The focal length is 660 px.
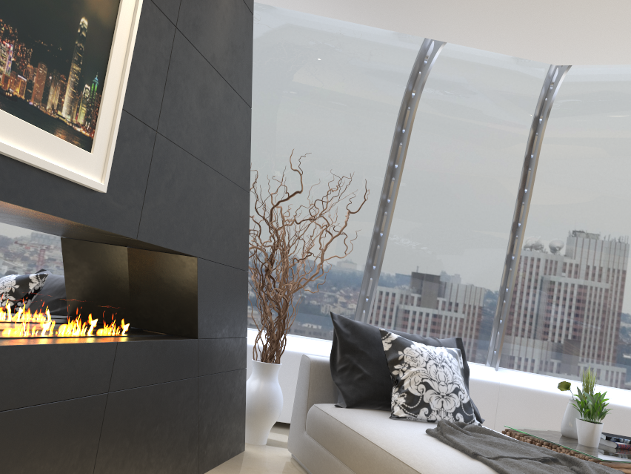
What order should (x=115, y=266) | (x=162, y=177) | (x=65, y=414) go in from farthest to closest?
(x=115, y=266)
(x=162, y=177)
(x=65, y=414)

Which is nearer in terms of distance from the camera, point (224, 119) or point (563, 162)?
point (224, 119)

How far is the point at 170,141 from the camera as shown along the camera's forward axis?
9.05 ft

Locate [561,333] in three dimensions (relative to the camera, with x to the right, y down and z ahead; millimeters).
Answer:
(2184, 854, 5760)

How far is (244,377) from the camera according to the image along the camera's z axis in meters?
4.15

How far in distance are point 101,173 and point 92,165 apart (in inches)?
2.4

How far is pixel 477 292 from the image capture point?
593 centimetres

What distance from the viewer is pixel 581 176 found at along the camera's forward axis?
218 inches

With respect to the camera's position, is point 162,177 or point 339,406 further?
point 339,406

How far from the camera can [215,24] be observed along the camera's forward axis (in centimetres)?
304

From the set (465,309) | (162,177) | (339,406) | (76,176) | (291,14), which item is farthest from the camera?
(465,309)

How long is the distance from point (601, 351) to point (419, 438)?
3125 millimetres

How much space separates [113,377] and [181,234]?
722 mm

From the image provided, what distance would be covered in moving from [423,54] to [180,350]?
325cm

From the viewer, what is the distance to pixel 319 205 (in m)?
5.67

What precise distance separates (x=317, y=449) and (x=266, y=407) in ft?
2.60

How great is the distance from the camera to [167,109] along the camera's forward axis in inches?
106

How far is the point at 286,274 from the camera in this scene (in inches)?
189

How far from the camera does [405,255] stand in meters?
5.81

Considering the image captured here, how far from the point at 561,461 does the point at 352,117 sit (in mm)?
3367

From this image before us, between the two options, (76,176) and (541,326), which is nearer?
(76,176)

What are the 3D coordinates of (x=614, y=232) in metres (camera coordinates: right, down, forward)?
(2.51, -0.04, 5.47)

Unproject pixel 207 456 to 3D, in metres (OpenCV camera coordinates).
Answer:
(-0.60, 1.23, 3.68)
